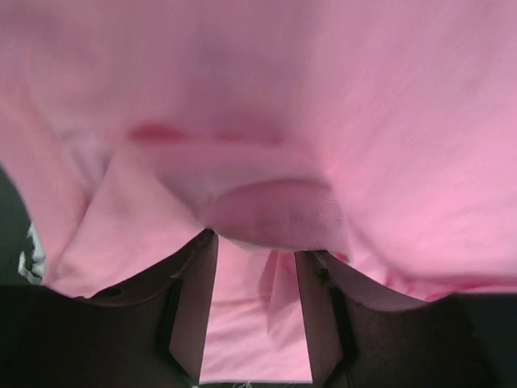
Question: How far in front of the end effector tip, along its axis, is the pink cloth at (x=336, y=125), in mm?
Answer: roughly 33 mm

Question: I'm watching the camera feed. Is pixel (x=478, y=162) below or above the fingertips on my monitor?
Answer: above

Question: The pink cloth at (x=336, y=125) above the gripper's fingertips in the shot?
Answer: yes

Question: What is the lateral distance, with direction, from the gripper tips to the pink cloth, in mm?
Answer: right 36 mm

